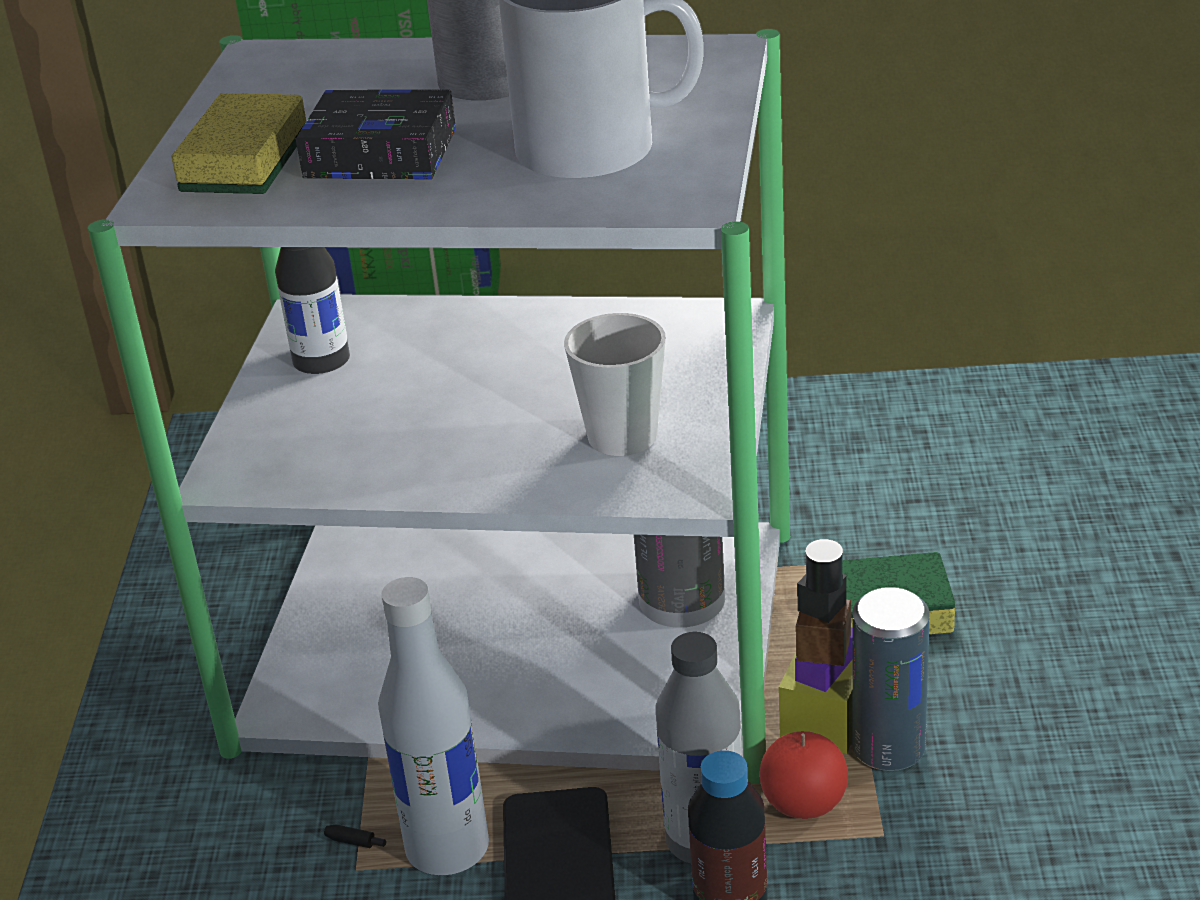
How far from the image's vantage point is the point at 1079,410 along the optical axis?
178.1cm

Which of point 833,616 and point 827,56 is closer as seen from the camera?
point 833,616

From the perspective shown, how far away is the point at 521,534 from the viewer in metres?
1.665

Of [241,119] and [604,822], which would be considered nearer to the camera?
[241,119]

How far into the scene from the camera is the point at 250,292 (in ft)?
12.854

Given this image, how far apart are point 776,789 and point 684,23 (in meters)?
0.525

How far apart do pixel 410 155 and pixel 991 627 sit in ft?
2.021

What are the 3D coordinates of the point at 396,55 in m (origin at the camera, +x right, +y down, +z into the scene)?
(-0.146, -0.283, 1.417)

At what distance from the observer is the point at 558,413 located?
1419 millimetres

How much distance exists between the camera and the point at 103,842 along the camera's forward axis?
1.428 m

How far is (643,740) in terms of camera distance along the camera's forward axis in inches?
57.15

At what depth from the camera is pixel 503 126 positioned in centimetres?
131.0

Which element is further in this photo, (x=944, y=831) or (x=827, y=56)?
(x=827, y=56)

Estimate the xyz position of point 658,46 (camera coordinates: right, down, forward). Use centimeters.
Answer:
(4.1, -28.5, 139.7)

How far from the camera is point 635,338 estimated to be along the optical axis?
1.374 metres

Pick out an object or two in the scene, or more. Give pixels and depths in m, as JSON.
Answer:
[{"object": "mug", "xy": [586, 81], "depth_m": 1.204}, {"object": "cup", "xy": [620, 389], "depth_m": 1.329}]

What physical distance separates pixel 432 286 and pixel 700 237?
8.347 ft

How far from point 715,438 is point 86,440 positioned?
236.9cm
